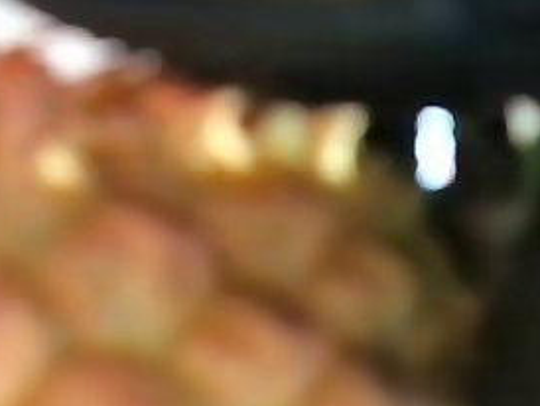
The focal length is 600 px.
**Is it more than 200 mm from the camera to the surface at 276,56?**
Nope

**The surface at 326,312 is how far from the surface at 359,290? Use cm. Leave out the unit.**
0.5

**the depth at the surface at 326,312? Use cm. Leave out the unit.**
6.9

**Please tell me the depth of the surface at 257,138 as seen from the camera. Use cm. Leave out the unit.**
7.5

